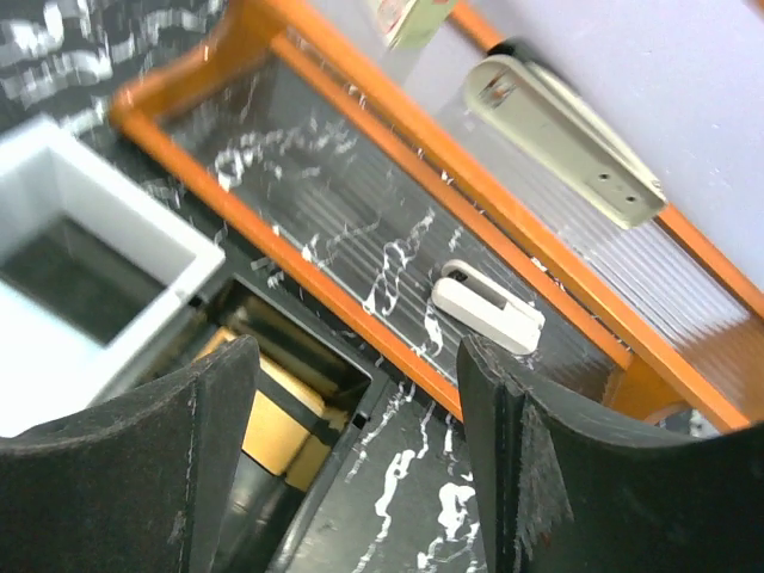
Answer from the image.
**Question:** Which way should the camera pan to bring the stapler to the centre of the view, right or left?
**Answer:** right

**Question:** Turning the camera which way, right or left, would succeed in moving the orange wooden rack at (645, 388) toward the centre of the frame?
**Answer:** right

